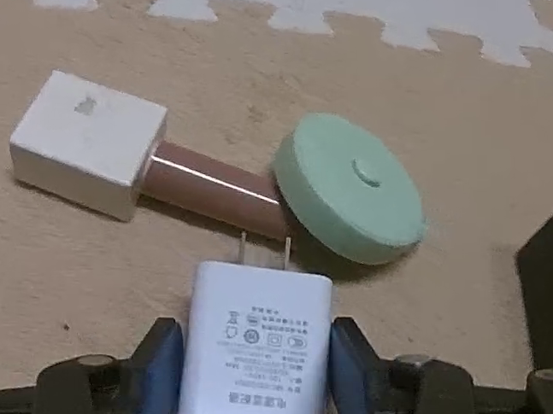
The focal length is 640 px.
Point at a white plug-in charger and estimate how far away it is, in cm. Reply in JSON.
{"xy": [255, 376], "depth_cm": 14.0}
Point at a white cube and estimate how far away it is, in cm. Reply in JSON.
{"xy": [84, 142], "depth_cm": 17.9}
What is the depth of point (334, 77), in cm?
23.9
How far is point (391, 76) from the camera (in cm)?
24.5
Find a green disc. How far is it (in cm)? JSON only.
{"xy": [350, 192], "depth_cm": 17.9}
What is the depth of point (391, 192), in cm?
19.0
